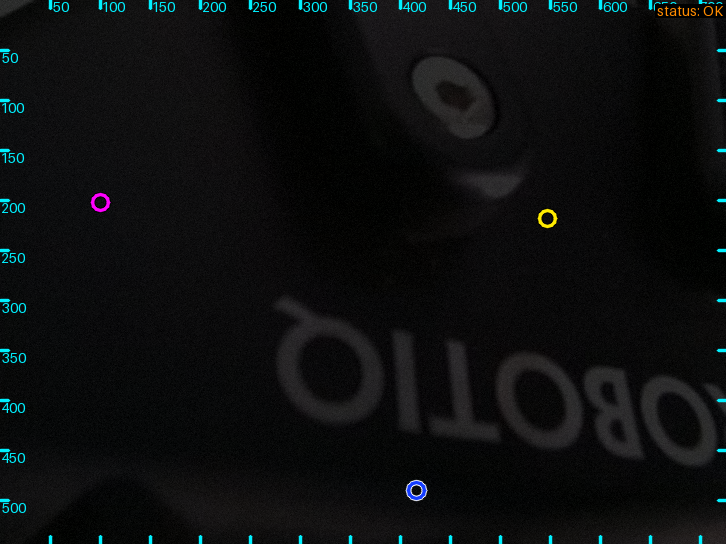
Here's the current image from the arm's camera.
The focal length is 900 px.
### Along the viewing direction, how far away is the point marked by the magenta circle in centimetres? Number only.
6.5

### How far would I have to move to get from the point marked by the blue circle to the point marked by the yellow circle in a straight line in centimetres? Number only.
2.9

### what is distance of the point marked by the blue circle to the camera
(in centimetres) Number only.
6.5

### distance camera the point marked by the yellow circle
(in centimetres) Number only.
8.2

